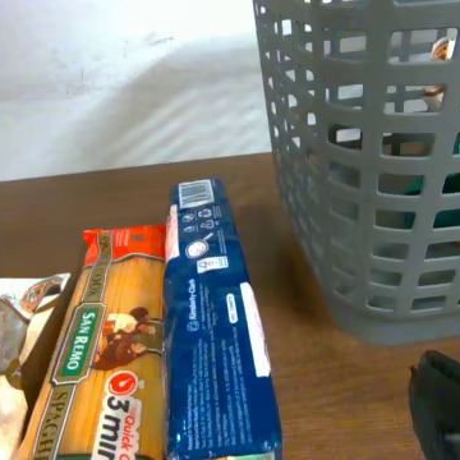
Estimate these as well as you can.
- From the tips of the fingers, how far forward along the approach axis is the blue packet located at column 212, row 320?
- 12.6 centimeters
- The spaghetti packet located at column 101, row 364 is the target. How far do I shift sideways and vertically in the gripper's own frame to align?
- left by 7.4 centimeters; down by 13.2 centimeters
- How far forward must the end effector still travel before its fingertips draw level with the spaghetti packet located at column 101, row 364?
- 14.1 centimeters
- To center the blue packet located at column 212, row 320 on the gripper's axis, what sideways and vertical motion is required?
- right by 0.1 centimeters; down by 8.2 centimeters
